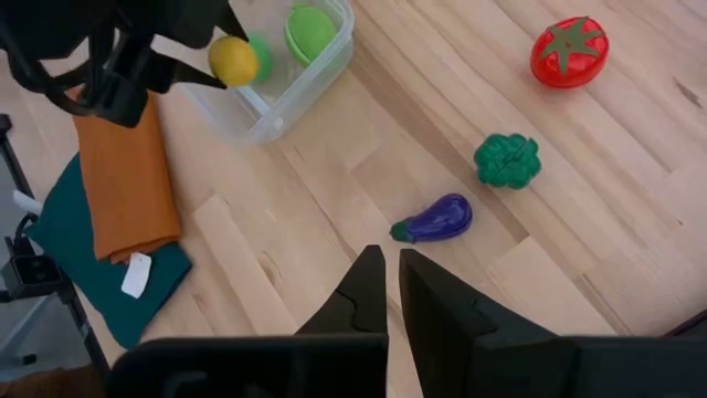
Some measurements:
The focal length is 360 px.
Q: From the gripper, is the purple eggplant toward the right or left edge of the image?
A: right
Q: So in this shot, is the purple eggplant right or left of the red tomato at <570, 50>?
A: left
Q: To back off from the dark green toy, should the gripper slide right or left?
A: left
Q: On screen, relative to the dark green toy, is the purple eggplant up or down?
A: down
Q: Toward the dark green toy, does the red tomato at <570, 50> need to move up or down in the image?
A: down
